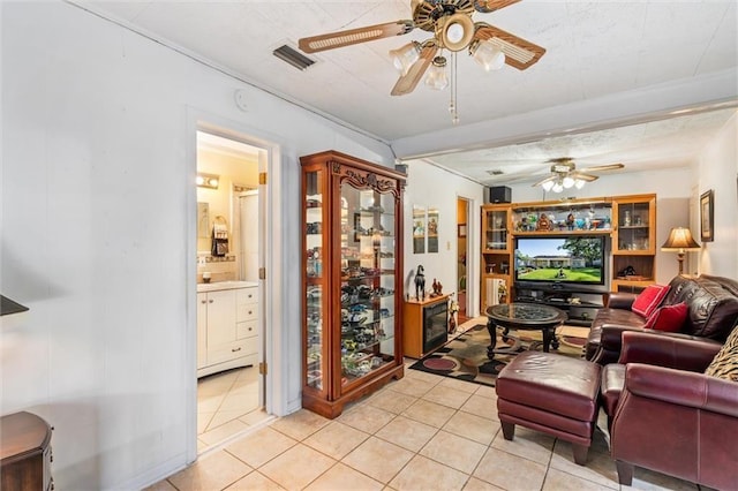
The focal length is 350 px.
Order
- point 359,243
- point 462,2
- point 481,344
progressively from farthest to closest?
point 481,344, point 359,243, point 462,2

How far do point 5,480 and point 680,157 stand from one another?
6648mm

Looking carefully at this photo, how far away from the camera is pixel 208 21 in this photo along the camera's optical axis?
1865 millimetres

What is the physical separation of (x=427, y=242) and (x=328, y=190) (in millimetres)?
2449

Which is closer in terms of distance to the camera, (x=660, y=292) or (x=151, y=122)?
(x=151, y=122)

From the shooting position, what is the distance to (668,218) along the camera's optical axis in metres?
5.29

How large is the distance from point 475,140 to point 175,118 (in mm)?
2602

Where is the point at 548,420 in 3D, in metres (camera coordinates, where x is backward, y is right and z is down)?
(-2.20, 1.13, 1.10)

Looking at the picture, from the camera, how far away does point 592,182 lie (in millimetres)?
5895

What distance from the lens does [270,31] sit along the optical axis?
76.9 inches

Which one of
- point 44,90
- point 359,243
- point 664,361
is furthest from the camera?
point 359,243

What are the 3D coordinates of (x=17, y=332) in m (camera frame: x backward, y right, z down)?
(-1.55, -1.57, 0.39)

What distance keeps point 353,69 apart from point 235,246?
280 centimetres

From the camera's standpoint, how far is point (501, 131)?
129 inches

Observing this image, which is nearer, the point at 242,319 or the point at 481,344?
the point at 242,319

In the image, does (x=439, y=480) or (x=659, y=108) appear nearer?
(x=439, y=480)

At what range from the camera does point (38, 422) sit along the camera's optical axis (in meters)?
1.39

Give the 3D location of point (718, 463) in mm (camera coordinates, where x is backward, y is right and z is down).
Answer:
(-1682, 1691, 1056)

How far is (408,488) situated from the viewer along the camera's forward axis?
1949mm

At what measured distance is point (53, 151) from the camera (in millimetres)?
1650

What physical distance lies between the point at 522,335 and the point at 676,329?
2.23 m

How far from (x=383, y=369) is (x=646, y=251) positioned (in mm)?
4660

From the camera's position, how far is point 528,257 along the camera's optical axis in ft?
20.1
